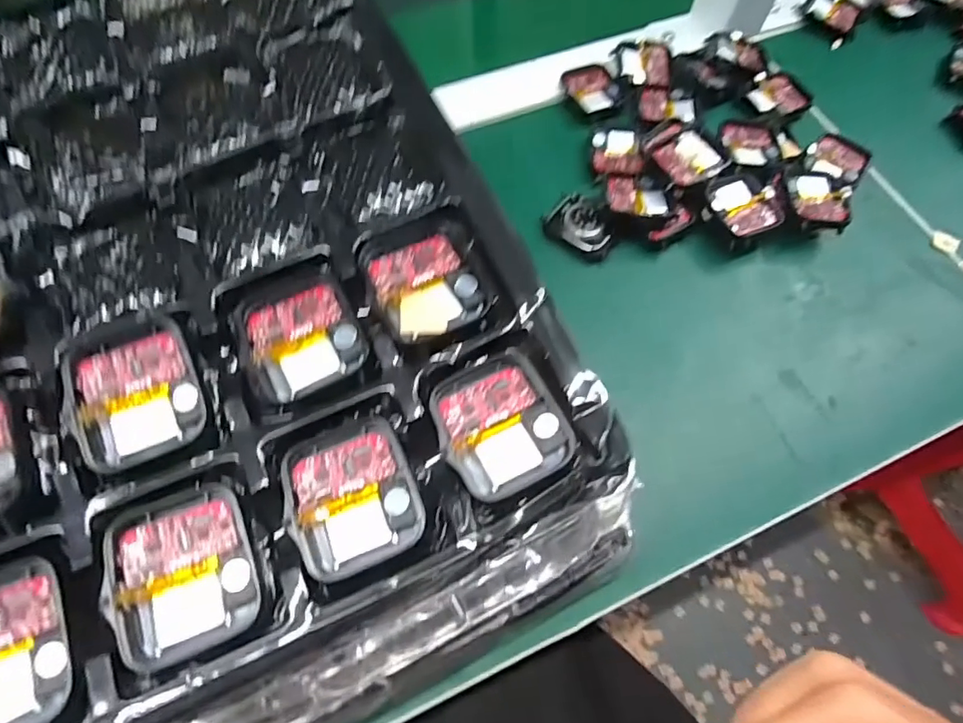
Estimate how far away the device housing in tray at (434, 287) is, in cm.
18.7
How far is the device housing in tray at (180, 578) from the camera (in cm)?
15.2
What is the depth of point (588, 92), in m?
0.37
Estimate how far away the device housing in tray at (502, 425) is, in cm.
17.2
